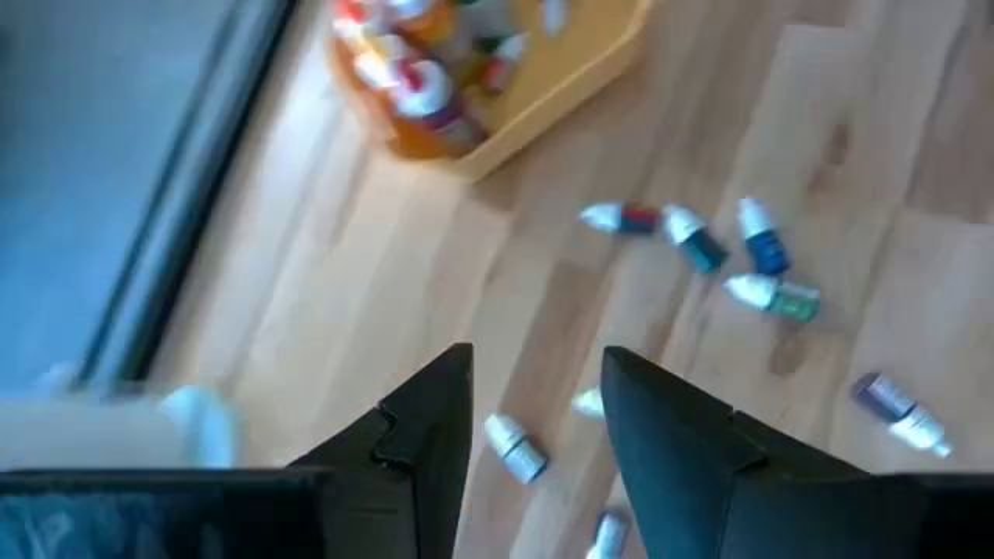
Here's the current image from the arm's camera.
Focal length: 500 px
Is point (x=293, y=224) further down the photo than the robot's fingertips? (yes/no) no
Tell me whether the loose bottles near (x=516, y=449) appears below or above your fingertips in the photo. below
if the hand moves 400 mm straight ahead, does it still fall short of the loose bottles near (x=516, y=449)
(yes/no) no
